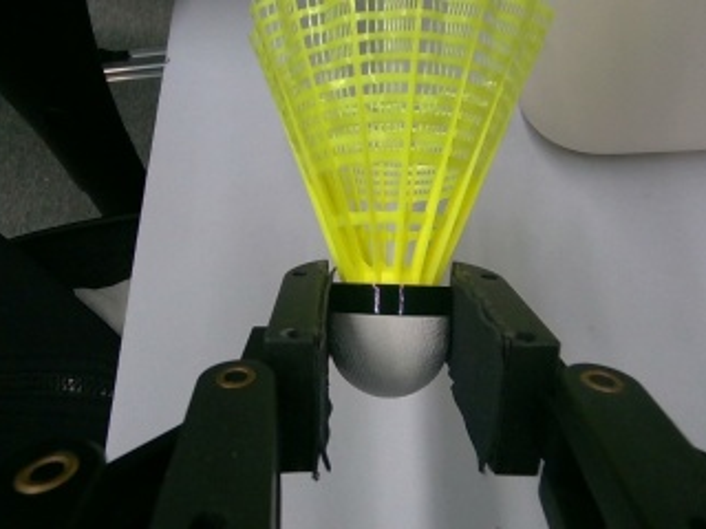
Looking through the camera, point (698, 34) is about 0.130 m away.
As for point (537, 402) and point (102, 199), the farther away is point (102, 199).
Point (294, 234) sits 0.193 m from the camera.
